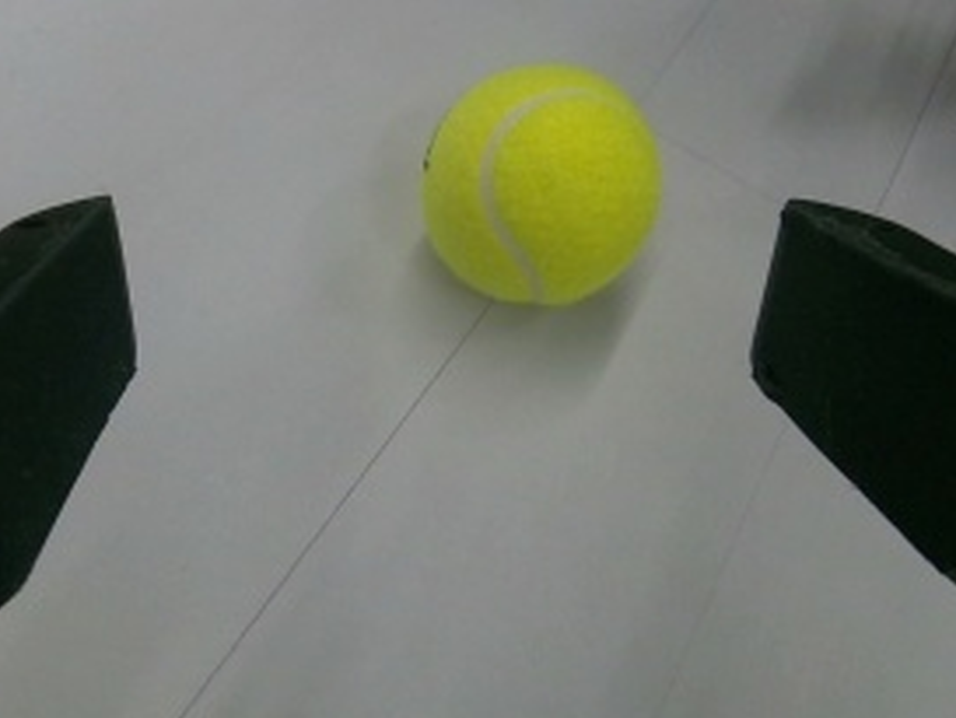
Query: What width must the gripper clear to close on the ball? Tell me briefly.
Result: About 6.2cm, judging by the image.
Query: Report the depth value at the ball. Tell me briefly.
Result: 18.5cm, roughly.
